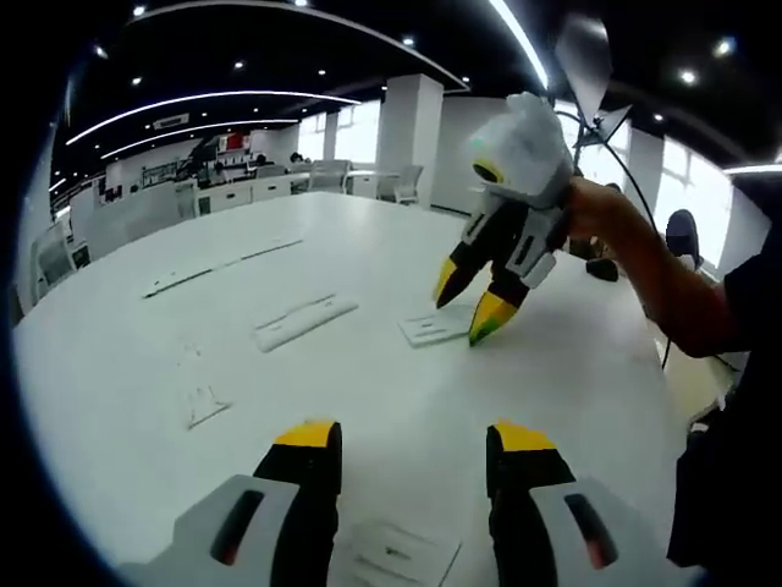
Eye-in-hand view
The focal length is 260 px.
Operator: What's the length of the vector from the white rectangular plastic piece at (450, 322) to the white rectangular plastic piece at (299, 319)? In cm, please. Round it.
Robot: 14 cm.
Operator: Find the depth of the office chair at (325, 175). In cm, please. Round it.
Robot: 226 cm.
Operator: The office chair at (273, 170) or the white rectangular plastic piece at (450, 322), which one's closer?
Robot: The white rectangular plastic piece.
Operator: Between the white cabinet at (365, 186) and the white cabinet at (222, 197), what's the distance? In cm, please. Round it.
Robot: 166 cm.
